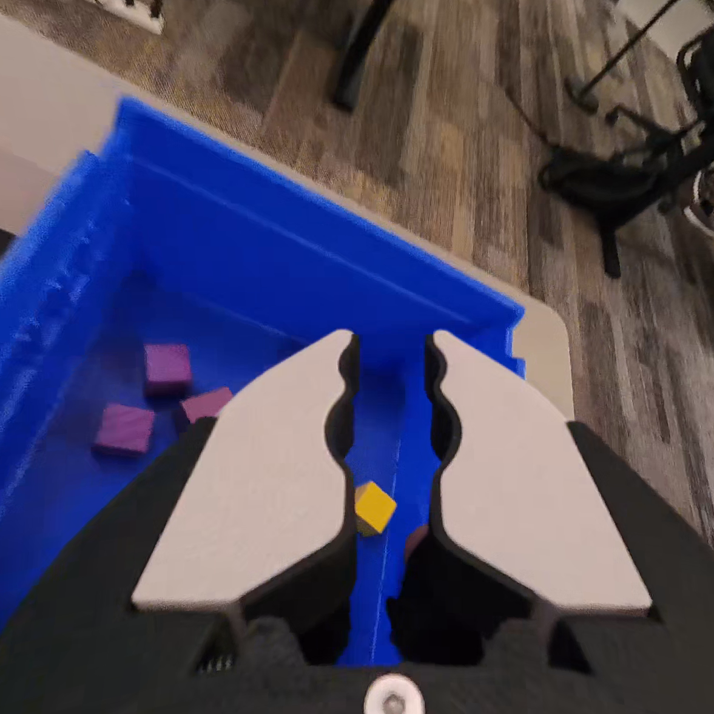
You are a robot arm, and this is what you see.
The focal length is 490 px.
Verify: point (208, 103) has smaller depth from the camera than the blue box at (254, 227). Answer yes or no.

no

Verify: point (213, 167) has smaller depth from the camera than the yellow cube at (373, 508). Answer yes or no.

yes

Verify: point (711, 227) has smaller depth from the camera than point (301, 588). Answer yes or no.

no

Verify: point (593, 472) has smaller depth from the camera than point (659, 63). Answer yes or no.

yes

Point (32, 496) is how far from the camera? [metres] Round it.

0.22

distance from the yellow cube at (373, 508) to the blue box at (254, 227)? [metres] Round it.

0.16

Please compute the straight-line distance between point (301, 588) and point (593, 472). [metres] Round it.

0.05

